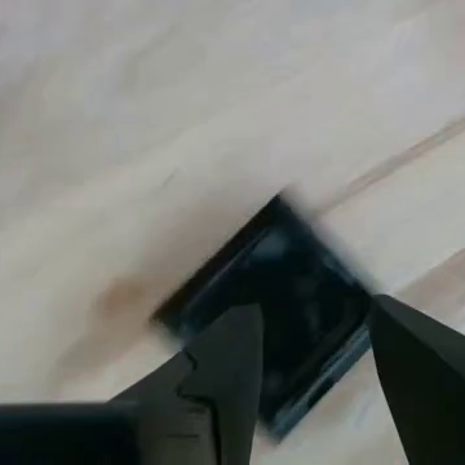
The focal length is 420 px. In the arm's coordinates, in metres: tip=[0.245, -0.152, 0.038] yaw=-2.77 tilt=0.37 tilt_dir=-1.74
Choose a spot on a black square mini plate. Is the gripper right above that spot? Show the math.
Black square mini plate: at (289, 279)
Going straight down, the gripper lands at: (288, 292)
Error right in the image: about 0.001 m
Error up in the image: about 0.004 m
Image right, in the arm's axes = (cos(yaw), sin(yaw)) = (cos(-2.77), sin(-2.77)) = (-0.932, -0.363)
Image up, in the arm's axes = (-sin(yaw), cos(yaw)) = (0.363, -0.932)
Move = error right * image right + error up * image up = 0.001 * (-0.932, -0.363) + 0.004 * (0.363, -0.932) = (0.001, -0.004) m
Target = tip + move = (0.245, -0.152) + (0.001, -0.004) = (0.246, -0.156) m
Length of the move = sqrt(0.001^2 + (-0.004)^2) = 0.004 m
Lined up (within 0.02 m)? 0.004 < 0.02, so yes
